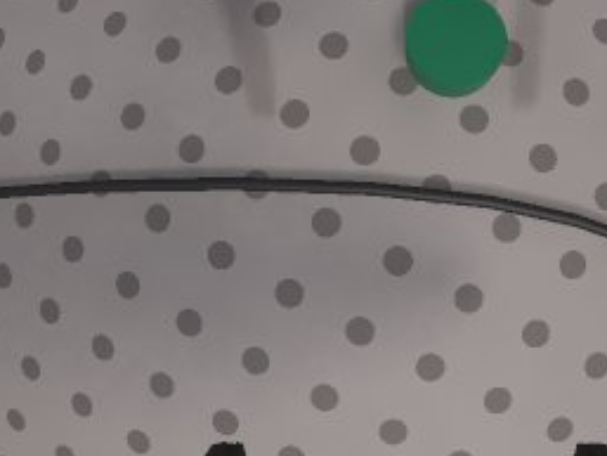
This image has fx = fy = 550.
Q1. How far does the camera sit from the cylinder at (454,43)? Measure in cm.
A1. Around 18.7 cm.

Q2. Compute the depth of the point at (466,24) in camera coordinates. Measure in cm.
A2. Roughly 18.6 cm from the viewpoint.

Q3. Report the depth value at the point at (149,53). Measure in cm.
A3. 22.6 cm from the camera.

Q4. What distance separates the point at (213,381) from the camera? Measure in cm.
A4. 22.5 cm from the camera.

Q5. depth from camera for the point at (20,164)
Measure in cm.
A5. About 23.7 cm.

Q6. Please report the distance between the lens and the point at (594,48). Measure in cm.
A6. The point at (594,48) sits about 19.7 cm away.

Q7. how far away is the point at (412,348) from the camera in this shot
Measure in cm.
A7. About 21.2 cm.

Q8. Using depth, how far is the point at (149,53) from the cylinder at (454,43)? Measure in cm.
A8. About 12.7 cm, straight-line.

